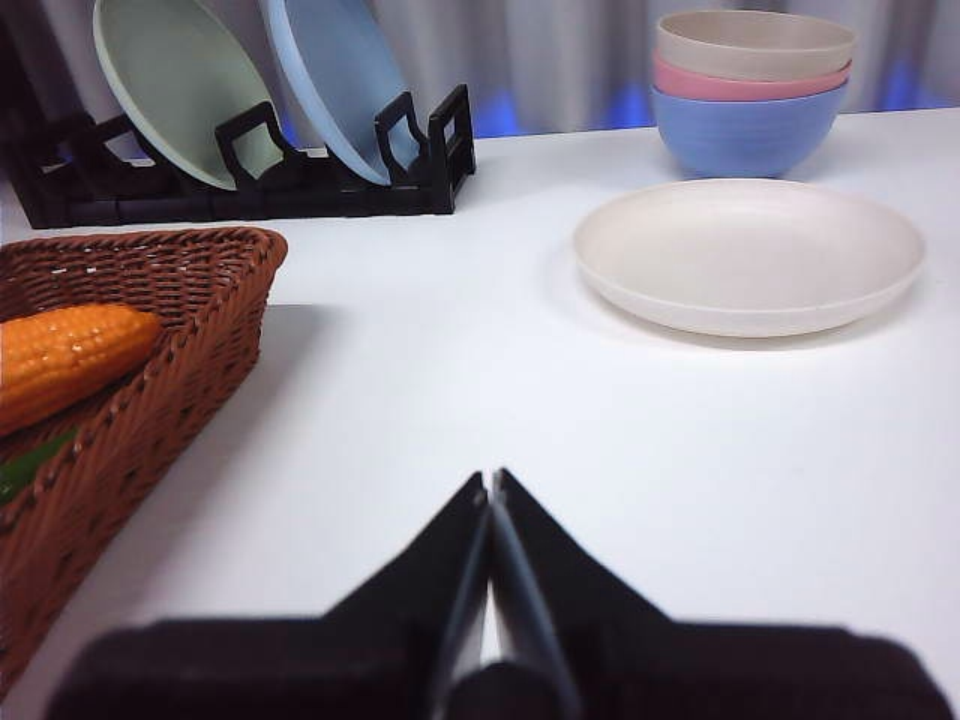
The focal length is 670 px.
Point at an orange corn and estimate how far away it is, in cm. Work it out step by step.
Position in the image: (62, 356)
Edge pixels: (53, 311), (86, 395)
Apparent span = √((86 − 53)² + (395 − 311)²) = 90 px
Actual span ≈ 4.5 cm
Distance from the camera = focal length × actual span / apparent span = 670 × 4.5 / 90 = 33.5 cm
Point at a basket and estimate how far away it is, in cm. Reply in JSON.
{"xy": [204, 281], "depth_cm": 39.0}
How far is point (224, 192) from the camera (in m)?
0.587
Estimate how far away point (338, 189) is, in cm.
57.6
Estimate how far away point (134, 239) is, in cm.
39.2
